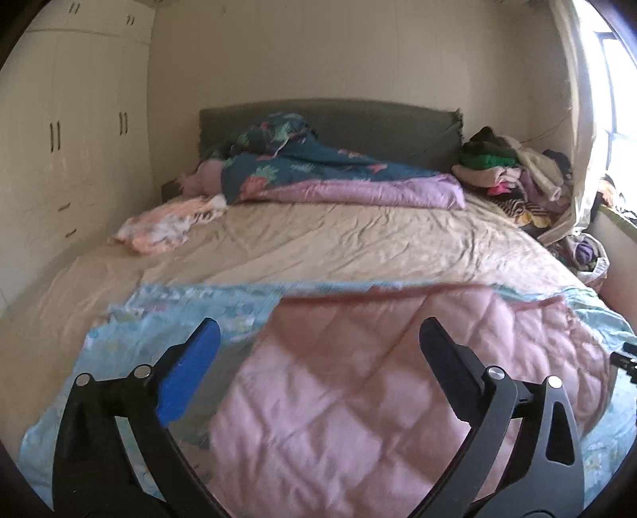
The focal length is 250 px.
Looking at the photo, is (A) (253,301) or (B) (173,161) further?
(B) (173,161)

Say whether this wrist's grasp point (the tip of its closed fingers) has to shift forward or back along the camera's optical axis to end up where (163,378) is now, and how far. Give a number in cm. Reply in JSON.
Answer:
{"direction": "back", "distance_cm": 6.7}

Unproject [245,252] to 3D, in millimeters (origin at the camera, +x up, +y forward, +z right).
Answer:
(2, 668, -204)

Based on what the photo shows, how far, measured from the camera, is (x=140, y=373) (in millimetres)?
61

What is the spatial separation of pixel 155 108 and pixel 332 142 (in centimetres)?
184.0

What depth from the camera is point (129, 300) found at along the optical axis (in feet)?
1.45

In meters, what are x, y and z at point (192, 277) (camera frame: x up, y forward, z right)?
(-0.058, 0.550, -0.312)

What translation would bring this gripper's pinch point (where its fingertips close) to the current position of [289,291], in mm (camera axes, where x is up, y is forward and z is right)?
(-40, 341, -56)

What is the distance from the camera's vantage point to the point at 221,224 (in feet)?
2.92

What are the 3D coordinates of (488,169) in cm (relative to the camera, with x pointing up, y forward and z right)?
(56.2, 127.4, 113.2)

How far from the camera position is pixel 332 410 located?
182 millimetres

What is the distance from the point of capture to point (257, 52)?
60.30 inches

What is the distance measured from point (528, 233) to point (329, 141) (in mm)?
1578

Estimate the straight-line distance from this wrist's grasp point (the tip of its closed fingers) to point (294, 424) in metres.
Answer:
0.12

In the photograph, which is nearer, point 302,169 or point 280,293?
point 280,293

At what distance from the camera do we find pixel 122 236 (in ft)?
2.31

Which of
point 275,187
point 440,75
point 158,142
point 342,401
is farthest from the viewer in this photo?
point 158,142

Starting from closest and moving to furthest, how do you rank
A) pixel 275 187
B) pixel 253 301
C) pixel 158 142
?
pixel 253 301
pixel 275 187
pixel 158 142

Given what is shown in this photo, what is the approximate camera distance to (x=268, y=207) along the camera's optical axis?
1.07m

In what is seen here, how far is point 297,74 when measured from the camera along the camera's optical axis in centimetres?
163.2

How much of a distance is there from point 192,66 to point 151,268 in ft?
7.05

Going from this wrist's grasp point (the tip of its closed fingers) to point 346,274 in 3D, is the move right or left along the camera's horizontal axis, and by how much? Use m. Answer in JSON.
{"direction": "right", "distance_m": 0.066}

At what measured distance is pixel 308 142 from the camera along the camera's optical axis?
1.33m

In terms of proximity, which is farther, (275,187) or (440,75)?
(440,75)

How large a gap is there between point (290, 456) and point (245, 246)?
62.7 centimetres

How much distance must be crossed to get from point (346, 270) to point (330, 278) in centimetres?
5.2

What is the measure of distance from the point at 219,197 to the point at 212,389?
0.90 meters
